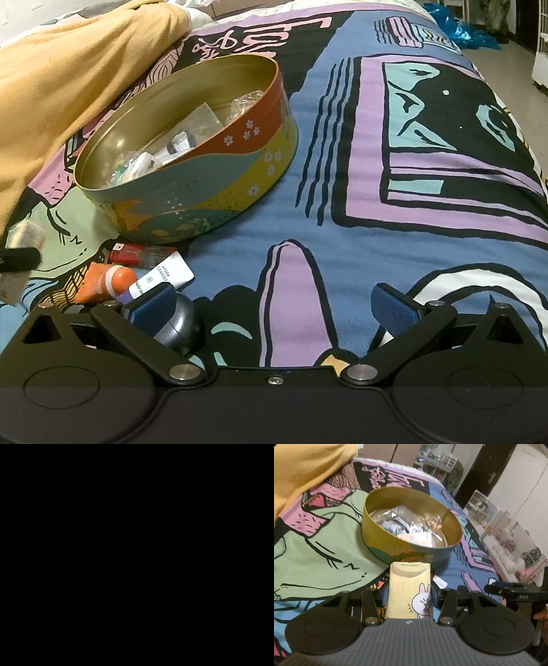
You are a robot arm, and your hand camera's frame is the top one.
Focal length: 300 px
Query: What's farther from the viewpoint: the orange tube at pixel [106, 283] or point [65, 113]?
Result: Probably point [65, 113].
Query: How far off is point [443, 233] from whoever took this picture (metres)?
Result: Depth: 0.208 metres.
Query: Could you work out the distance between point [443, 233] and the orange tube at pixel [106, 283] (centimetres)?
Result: About 29.5 centimetres.
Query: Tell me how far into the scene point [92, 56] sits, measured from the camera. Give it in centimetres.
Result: Approximately 52.4 centimetres.
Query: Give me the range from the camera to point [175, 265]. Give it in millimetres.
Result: Roughly 252 millimetres from the viewpoint.
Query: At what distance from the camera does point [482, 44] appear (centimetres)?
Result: About 165.0 centimetres from the camera.
